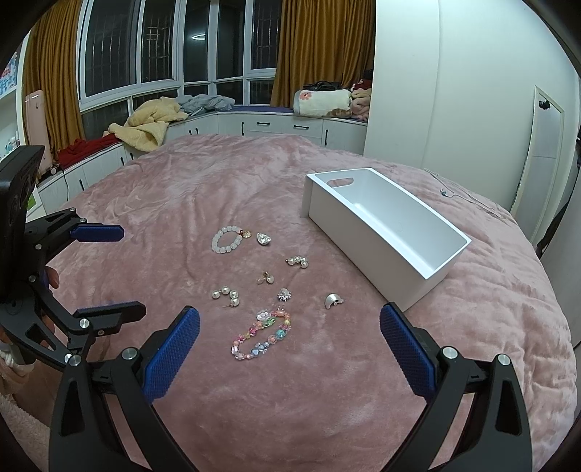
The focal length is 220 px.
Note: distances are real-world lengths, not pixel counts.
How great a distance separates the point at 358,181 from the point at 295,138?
445mm

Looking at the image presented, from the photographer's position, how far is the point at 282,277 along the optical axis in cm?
34.7

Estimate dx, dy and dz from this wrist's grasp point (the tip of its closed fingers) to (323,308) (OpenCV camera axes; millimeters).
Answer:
(46, 60, 180)

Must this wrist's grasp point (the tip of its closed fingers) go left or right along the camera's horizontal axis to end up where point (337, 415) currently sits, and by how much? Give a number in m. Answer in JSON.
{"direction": "right", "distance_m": 0.052}

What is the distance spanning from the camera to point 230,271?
1.106 ft

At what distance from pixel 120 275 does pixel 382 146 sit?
142.5 centimetres

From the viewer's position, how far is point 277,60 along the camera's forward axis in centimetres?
187.7

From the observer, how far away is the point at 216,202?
458mm

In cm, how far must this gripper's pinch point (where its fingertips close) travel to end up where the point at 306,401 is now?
16.6

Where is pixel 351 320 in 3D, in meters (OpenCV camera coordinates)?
(0.086, 0.112, 0.295)

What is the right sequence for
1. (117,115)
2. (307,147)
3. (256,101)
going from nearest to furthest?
1. (307,147)
2. (117,115)
3. (256,101)

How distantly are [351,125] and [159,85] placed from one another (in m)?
1.985

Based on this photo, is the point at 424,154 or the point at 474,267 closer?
the point at 474,267

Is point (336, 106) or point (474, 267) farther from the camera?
point (336, 106)

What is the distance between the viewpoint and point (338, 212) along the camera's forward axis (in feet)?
1.228

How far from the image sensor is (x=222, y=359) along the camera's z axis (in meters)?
0.237

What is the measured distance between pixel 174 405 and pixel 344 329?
0.244 metres

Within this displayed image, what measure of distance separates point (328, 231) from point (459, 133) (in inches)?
50.52

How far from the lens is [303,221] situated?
0.466 meters

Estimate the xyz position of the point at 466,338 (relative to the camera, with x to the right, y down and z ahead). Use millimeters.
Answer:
(273, 151, 241)

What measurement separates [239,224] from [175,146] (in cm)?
80.8

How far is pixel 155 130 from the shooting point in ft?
4.148

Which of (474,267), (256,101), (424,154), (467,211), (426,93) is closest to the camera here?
(474,267)

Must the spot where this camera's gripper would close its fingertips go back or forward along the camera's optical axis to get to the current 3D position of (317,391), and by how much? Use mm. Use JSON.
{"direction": "forward", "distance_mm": 87}

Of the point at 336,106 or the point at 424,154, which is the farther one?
the point at 336,106

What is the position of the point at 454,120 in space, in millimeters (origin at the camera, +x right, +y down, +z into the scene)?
(993, -734, 929)

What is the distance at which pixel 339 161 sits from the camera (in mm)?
748
